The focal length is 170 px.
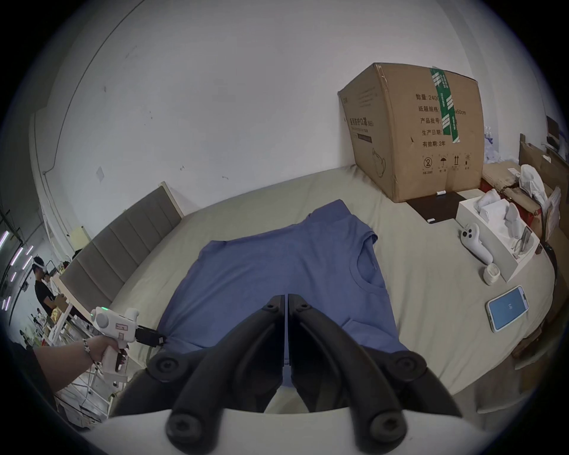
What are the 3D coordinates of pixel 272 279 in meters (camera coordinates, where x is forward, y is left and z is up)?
(0.435, 0.031, -0.137)

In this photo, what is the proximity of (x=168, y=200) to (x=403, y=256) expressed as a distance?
1612 mm

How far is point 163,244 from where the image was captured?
0.979 metres

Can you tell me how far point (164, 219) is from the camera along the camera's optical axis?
1.164 m

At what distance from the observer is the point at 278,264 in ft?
1.560

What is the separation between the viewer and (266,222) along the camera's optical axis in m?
0.708

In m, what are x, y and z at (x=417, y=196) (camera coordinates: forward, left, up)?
(0.506, -0.509, 0.121)

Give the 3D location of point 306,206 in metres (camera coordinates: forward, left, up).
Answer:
(0.715, -0.094, 0.090)

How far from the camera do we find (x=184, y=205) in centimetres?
134.6

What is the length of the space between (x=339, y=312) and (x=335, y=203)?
0.416 meters

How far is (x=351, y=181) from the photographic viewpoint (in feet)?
2.627

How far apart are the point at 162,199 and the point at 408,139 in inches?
64.30

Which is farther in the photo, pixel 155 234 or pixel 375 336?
pixel 155 234

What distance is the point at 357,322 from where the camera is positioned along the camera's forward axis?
269 millimetres

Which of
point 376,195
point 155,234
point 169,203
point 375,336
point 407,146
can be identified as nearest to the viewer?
point 375,336

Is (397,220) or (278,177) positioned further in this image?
(278,177)

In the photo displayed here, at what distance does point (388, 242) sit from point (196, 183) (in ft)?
4.422

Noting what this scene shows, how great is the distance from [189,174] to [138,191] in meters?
0.756

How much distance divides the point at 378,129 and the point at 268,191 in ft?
2.426

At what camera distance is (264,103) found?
872mm

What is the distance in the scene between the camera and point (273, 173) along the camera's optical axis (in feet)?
3.729

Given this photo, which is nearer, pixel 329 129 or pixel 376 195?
pixel 376 195

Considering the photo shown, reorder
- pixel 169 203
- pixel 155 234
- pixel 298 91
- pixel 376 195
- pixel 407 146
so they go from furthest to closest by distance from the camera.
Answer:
pixel 169 203
pixel 155 234
pixel 298 91
pixel 376 195
pixel 407 146
